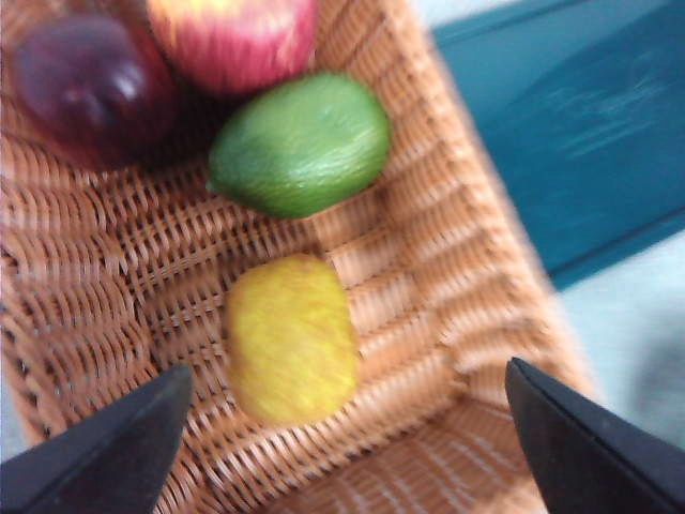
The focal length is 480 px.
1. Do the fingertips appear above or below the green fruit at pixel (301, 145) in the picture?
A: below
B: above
A: below
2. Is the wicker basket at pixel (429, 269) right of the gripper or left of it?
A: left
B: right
B: right
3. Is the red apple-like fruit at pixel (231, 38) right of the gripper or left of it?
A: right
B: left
B: left
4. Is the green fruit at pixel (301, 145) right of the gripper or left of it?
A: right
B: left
B: left
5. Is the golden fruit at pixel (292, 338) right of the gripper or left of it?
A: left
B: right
A: left
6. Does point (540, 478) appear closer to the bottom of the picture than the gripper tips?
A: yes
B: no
A: yes
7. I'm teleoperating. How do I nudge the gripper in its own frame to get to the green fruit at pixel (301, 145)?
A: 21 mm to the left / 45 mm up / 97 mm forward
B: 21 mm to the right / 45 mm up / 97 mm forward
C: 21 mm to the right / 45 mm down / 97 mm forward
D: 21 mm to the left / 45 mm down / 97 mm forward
A: 21 mm to the left / 45 mm up / 97 mm forward
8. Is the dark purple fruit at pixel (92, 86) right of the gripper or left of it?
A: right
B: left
B: left
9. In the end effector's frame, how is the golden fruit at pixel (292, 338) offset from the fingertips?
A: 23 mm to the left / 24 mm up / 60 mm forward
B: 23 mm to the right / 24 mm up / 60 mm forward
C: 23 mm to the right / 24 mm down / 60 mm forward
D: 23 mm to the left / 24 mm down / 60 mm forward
D: 23 mm to the left / 24 mm down / 60 mm forward
